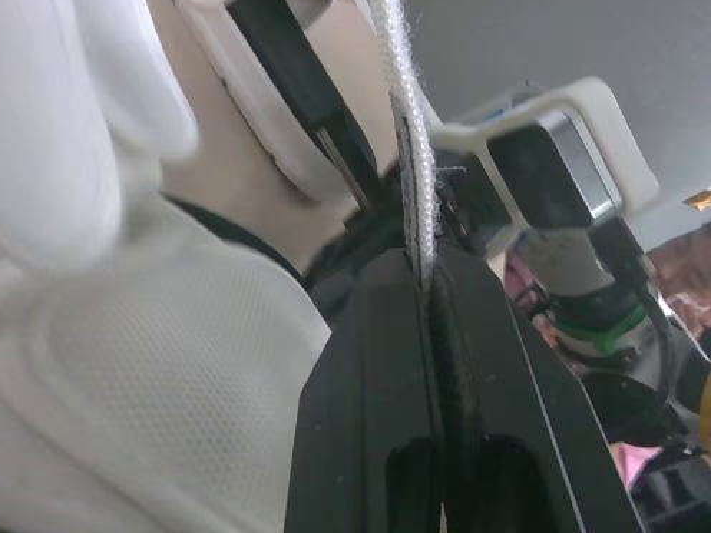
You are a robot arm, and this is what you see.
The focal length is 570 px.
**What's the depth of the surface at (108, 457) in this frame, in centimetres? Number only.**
8.4

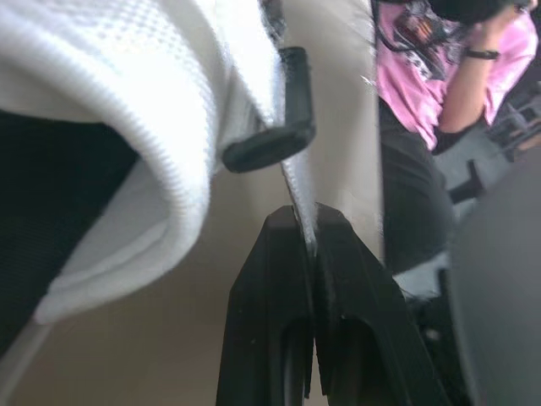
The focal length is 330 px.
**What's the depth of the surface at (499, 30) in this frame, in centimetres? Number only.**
79.7

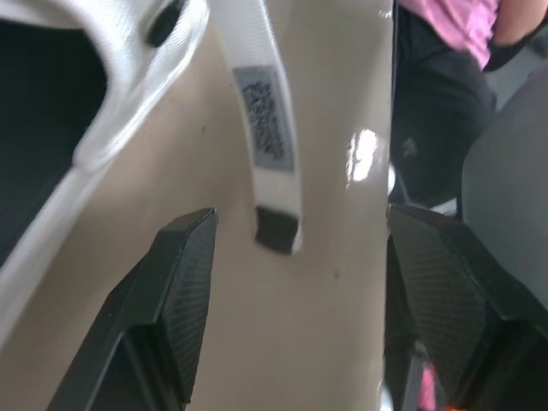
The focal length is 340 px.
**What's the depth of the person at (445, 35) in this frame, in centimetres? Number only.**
78.2

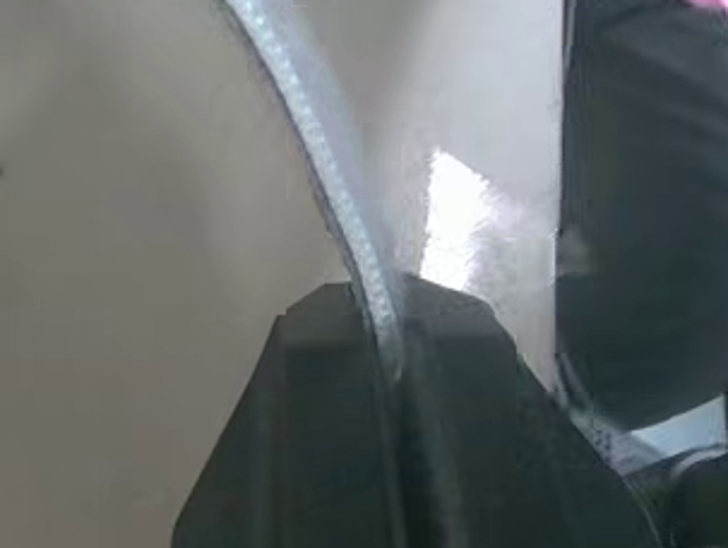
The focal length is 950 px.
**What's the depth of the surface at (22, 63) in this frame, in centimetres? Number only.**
13.2

